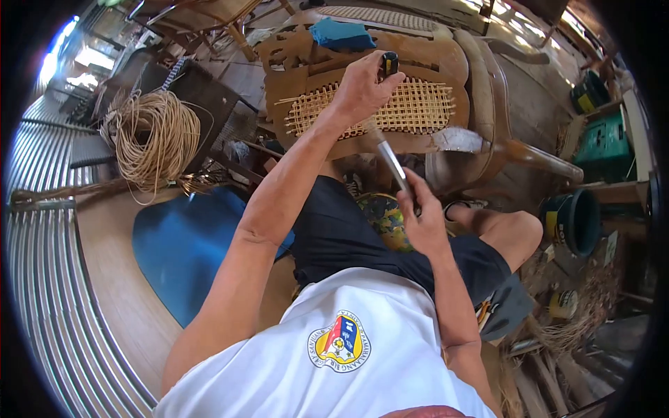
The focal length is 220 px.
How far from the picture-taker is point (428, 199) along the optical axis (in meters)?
0.309

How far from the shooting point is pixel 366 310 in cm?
27.0

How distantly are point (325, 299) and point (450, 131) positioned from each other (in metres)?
0.423

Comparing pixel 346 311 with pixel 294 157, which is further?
pixel 294 157

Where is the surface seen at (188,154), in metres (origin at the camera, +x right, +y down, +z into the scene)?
(-0.427, -0.190, 0.496)

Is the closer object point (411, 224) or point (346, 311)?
point (346, 311)

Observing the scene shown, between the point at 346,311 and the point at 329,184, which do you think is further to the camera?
the point at 329,184

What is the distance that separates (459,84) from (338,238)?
463 mm

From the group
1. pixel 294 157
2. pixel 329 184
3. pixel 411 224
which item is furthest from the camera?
pixel 329 184

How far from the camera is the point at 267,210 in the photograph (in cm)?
29.0

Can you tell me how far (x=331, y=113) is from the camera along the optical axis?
0.908 feet

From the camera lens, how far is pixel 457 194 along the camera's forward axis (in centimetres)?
74.6

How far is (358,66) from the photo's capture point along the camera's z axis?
0.246 metres

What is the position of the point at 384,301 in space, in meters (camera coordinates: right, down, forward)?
(0.073, 0.122, 0.297)

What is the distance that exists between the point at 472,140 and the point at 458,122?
0.190 feet

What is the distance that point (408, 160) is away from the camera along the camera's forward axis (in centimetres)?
86.9

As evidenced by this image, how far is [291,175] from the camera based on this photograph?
291mm

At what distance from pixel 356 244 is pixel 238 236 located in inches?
10.74

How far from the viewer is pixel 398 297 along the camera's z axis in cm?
32.0

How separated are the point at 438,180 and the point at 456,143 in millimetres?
256

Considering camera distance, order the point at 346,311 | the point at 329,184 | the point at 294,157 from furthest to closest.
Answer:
1. the point at 329,184
2. the point at 294,157
3. the point at 346,311

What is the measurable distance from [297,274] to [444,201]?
61.6cm

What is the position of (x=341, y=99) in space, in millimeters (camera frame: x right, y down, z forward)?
(9, -170, 269)
